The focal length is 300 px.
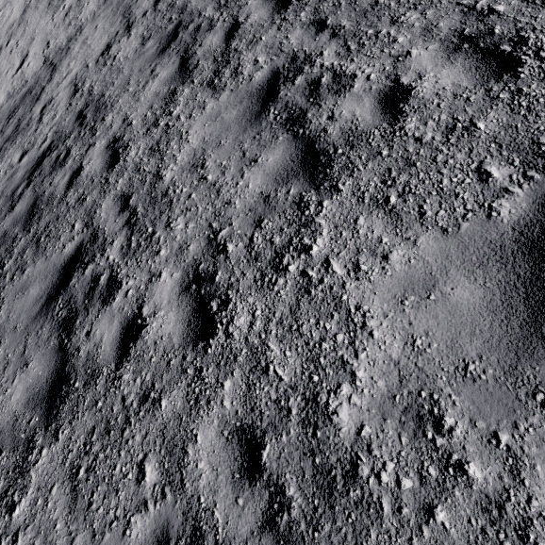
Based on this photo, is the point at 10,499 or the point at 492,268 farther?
the point at 10,499

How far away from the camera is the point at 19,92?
9688mm

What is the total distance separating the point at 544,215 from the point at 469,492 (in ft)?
6.85

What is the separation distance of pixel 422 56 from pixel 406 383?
147 inches

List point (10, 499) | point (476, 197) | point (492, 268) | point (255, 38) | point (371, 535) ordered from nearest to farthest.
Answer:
1. point (371, 535)
2. point (492, 268)
3. point (476, 197)
4. point (10, 499)
5. point (255, 38)

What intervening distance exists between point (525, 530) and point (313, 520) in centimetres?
127

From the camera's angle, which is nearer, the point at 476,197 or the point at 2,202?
the point at 476,197

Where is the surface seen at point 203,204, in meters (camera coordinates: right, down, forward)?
(-0.92, -0.92, 4.08)

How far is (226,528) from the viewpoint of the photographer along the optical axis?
7.65ft

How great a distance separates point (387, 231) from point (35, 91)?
1130cm

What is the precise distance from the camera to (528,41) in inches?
119

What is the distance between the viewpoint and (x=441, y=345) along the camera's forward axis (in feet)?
7.33

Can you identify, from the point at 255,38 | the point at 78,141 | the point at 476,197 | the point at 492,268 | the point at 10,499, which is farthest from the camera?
the point at 78,141

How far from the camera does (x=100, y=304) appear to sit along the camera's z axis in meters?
4.09

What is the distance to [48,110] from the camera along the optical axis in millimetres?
8096

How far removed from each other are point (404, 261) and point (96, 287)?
3.97 m

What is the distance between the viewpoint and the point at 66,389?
12.1ft

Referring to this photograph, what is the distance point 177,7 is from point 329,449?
9724 mm

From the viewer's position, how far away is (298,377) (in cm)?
258

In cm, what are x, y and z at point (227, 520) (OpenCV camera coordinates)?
(-34, 192, 235)

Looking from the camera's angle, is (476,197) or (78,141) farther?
(78,141)

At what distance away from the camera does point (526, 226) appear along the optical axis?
2324 mm

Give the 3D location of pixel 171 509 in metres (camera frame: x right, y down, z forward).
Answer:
(-0.85, 1.99, 2.57)
